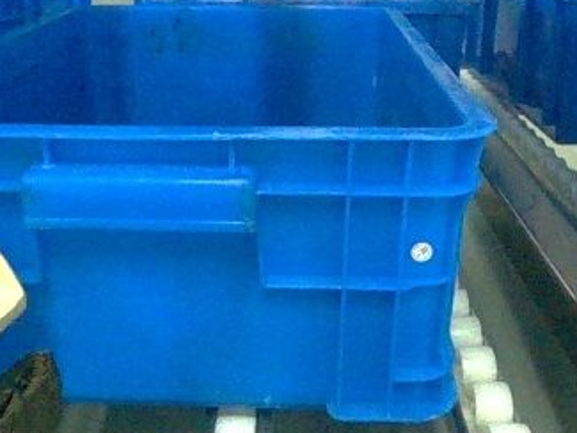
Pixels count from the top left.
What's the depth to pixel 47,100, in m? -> 0.596 m from the camera.
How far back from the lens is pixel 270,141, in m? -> I'd say 0.311 m.
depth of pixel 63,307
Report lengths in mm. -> 356 mm from the camera.
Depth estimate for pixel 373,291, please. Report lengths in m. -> About 0.346 m from the camera.
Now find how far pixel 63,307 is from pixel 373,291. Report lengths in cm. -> The distance is about 15.6 cm.
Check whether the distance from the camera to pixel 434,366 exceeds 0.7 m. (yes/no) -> no
